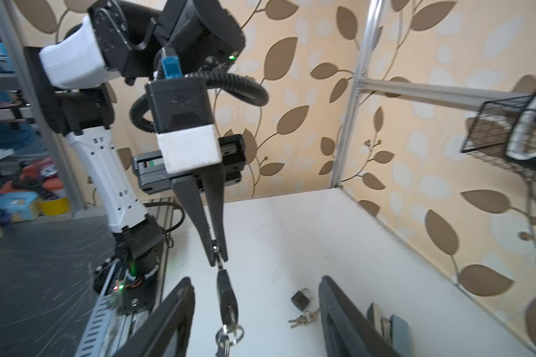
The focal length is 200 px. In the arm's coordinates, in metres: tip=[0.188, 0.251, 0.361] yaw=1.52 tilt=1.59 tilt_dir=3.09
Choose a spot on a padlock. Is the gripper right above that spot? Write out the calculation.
Padlock: pixel (300, 301)
Where the gripper would land: below the picture
Offset right in the picture: about 0.123 m
Offset up in the picture: about 0.222 m
Picture right, in the arm's axes = (cos(yaw), sin(yaw)) = (cos(1.52), sin(1.52)) = (0.051, 0.999)
Picture up, in the arm's axes = (-sin(yaw), cos(yaw)) = (-0.999, 0.051)
Move = offset right * picture right + offset up * picture up = 0.123 * (0.051, 0.999) + 0.222 * (-0.999, 0.051) = (-0.216, 0.134) m
New position = tip + move = (0.188, 0.251) + (-0.216, 0.134) = (-0.028, 0.385) m
Distance to move = sqrt((-0.216)^2 + 0.134^2) = 0.254 m
Lined up (within 0.02 m)? 0.254 >= 0.02, so no
